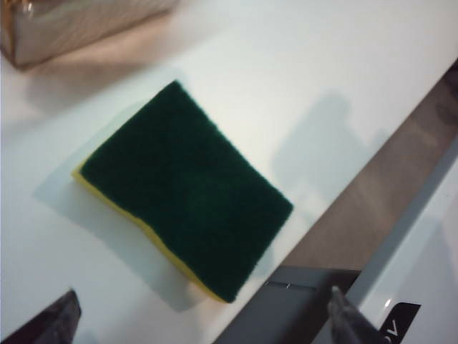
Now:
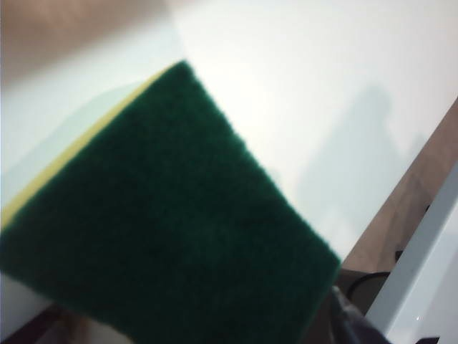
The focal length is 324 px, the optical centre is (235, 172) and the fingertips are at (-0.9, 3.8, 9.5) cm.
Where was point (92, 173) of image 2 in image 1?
[131, 136]
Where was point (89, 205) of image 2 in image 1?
[130, 152]
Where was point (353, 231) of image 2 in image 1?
[322, 199]
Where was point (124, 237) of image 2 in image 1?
[148, 171]
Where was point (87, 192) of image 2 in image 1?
[129, 146]
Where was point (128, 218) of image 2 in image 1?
[150, 161]
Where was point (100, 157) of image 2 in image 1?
[132, 129]
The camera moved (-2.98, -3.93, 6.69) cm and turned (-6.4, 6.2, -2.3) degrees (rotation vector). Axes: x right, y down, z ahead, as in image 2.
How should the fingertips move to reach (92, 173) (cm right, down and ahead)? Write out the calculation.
In image 1: (131, 136)
Lens distortion: small
With the camera's turn undone = (131, 136) rotated by (6.4, -6.2, 2.3) degrees = (91, 91)
Parallax in y = 91 - 173 = -82 px
Pixels from centre = 91 - 172 = -81 px
Depth = (focal length * move down - pixels from centre * move ahead) / parallax = (324 * (-3.93) - (-81) * 6.69) / (-82) = (-1273.32 - (-541.89)) / (-82) = -731.43 / (-82) = 8.9 cm
Right of the camera = (x - centre x) * depth / focal length = (92 - 235) * 8.9 / 324 = -3.9 cm
Down from the camera = (y - centre y) * depth / focal length = (173 - 172) * 8.9 / 324 = 0.0 cm
Offset = (right, down, depth) - fingertips = (-3.9, 0.0, 8.9) - (-0.9, 3.8, 9.5) = (-3.0, -3.8, -0.6) cm
Between the fingers? no
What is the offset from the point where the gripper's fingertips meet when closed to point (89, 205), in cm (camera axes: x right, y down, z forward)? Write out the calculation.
In image 1: (130, 152)
Lens distortion: small
With the camera's turn undone = (130, 152) rotated by (6.4, -6.2, 2.3) degrees = (90, 108)
Parallax in y = 108 - 205 = -97 px
Pixels from centre = 108 - 172 = -64 px
Depth = (focal length * move down - pixels from centre * move ahead) / parallax = (324 * (-3.93) - (-64) * 6.69) / (-97) = (-1273.32 - (-428.16)) / (-97) = -845.16 / (-97) = 8.7 cm
Right of the camera = (x - centre x) * depth / focal length = (89 - 235) * 8.7 / 324 = -3.9 cm
Down from the camera = (y - centre y) * depth / focal length = (205 - 172) * 8.7 / 324 = 0.9 cm
Offset = (right, down, depth) - fingertips = (-3.9, 0.9, 8.7) - (-0.9, 3.8, 9.5) = (-3.0, -2.9, -0.8) cm
Between the fingers? no
